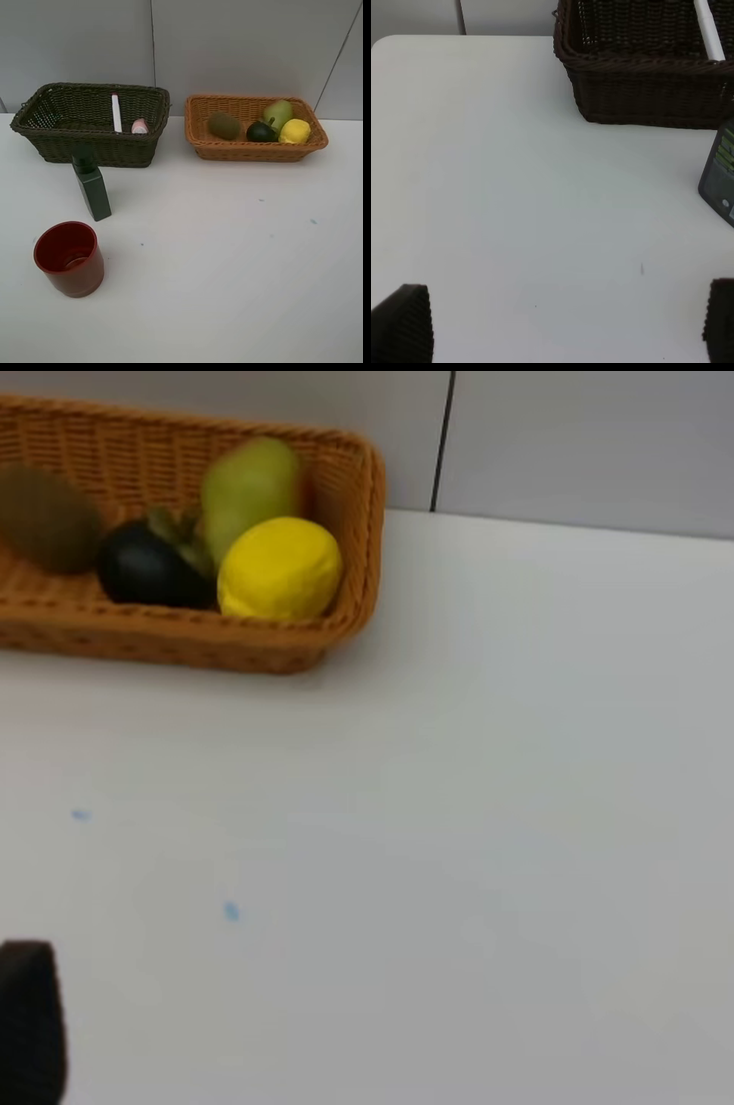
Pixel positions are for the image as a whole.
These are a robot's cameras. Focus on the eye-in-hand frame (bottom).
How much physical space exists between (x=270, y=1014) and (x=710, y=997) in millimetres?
213

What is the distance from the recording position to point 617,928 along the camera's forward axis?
0.470 meters

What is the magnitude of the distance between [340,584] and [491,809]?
16.4 cm

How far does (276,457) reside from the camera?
0.569 m

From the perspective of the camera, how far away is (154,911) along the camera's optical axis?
45.9 cm

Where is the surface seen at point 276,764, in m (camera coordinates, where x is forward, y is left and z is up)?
(0.522, 0.052, -0.015)

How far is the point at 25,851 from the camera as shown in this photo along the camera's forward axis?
477 millimetres

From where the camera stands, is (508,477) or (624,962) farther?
(508,477)

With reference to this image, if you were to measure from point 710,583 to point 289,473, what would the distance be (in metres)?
0.305

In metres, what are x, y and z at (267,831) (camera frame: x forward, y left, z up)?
(0.493, 0.053, -0.050)

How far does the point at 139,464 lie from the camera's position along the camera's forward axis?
633mm

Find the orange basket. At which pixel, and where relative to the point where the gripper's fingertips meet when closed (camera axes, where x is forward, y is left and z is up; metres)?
(141, 631), offset (0.377, 0.127, 0.088)

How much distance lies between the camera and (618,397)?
601 millimetres

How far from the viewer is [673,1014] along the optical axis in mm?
442

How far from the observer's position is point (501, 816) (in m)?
0.510

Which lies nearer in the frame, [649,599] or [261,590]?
[261,590]

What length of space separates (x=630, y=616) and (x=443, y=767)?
0.630ft
